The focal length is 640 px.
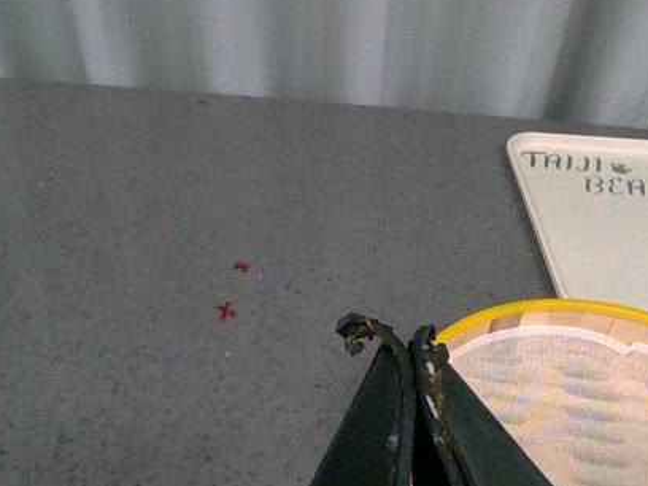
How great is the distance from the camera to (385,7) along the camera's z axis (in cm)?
60.5

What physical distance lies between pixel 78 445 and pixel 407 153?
15.40 inches

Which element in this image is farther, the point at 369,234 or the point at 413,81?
the point at 413,81

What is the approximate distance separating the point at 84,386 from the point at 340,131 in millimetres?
370

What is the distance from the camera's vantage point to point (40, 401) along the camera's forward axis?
352 millimetres

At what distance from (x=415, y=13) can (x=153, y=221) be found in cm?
33.5

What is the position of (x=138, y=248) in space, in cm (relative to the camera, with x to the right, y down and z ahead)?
(-13.5, 0.4, 46.6)

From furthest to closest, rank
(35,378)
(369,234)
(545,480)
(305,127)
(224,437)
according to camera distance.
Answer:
(305,127) > (369,234) > (35,378) > (224,437) > (545,480)

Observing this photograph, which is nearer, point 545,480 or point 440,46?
point 545,480

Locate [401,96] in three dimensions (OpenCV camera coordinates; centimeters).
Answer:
(8.3, -15.9, 68.1)

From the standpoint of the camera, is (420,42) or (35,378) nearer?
(35,378)

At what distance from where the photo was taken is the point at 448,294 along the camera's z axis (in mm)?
435

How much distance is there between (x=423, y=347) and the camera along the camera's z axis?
9.4 centimetres

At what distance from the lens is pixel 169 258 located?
45.6 cm

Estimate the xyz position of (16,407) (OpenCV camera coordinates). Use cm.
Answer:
(-16.6, 8.9, 34.7)

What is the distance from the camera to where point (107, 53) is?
2.183ft

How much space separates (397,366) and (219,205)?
17.27 inches

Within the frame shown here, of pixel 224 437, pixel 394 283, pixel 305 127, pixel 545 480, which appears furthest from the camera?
pixel 305 127

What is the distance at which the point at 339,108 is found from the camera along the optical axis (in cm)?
68.2

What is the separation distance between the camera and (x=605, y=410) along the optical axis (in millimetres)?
329

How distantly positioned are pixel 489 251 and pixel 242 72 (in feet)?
1.12

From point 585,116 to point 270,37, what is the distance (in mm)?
347

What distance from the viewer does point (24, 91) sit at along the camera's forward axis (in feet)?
2.26
